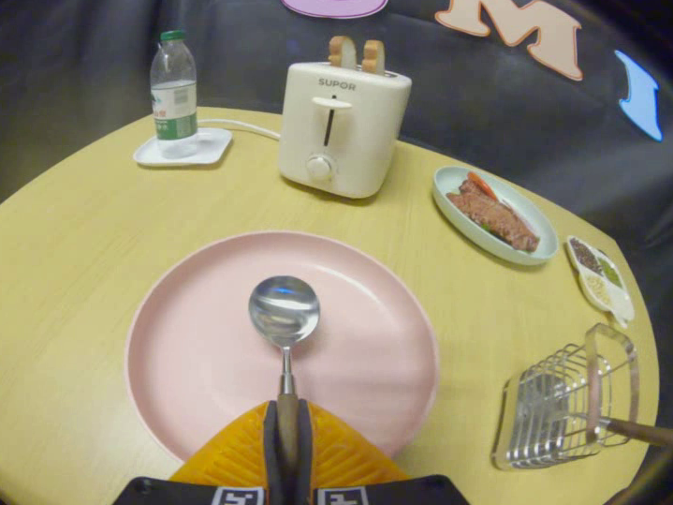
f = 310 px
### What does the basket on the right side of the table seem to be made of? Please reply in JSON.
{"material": "metal wire"}

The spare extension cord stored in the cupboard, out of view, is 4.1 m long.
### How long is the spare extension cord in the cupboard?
4.1 m

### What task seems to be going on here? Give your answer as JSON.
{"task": "moving a spoon over or onto a plate with a gripper"}

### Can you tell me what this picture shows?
A gripper with orange fingers holds a spoon over a pink plate on a round table that also has a toaster with bread, a water bottle, a dish of food and a wire basket.

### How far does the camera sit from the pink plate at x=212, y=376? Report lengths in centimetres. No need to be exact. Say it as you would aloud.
Eighteen centimetres

